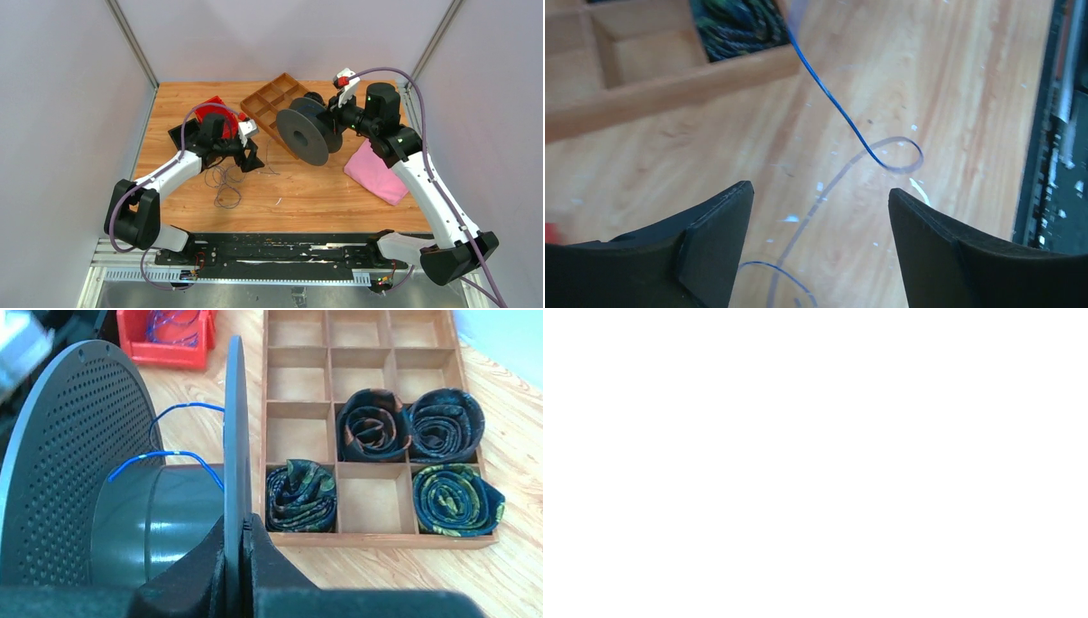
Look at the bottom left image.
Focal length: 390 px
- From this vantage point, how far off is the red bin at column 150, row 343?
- 0.581 m
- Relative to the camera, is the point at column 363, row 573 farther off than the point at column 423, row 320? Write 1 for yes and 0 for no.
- 0
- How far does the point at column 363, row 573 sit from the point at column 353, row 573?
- 0.012 m
